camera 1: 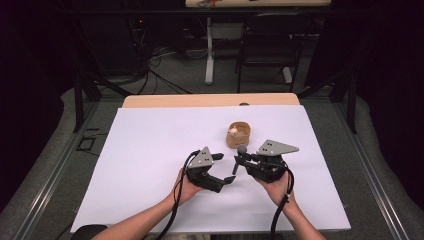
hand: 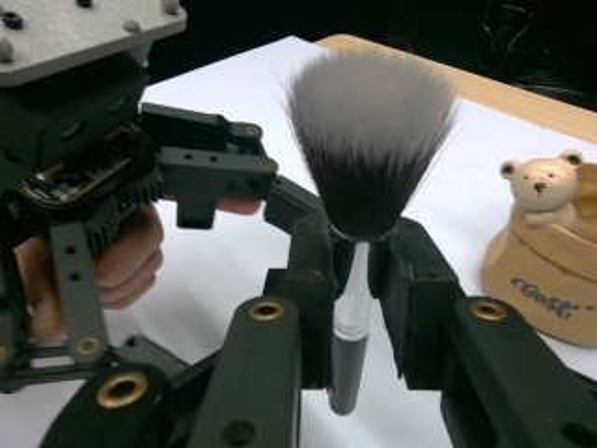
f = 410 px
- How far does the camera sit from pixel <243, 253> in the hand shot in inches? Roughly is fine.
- 12 inches
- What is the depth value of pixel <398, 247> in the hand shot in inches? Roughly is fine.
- 3 inches
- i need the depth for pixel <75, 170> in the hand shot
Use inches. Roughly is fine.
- 6 inches
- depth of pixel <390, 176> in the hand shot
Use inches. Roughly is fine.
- 3 inches
